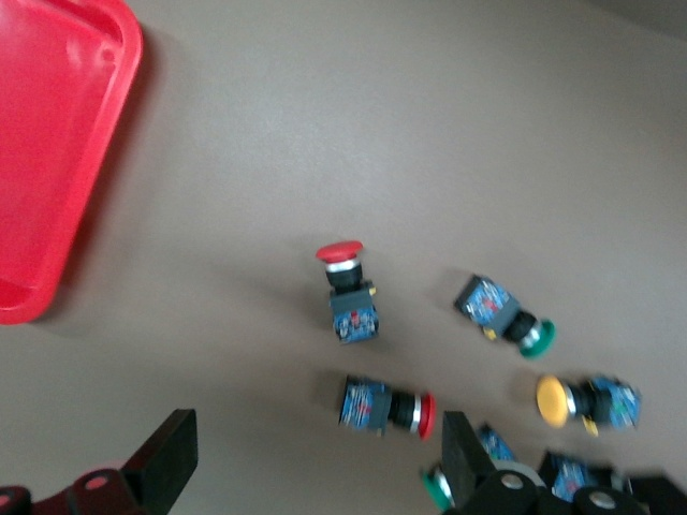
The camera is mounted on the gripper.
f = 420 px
Operator: If I want the fingers aimed exactly at the shallow red plastic tray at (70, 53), how do I shift them without going forward in mm? Leave out the unit. Count right and down as positive.
Robot: -207, -212
Operator: Gripper-to-red-capped button at (337, 252) alignment offset, please. Use mm. Leave out the unit. Positive means right and down.
Robot: +3, -55
Operator: The shallow red plastic tray: how far in front of the fingers, along the direction the hand points in mm? Leave out the unit.
Robot: 179
Operator: From the fingertips, how far forward (along the gripper axis) is the red-capped button at (337, 252) in mm? Leave out the unit.
Robot: 164
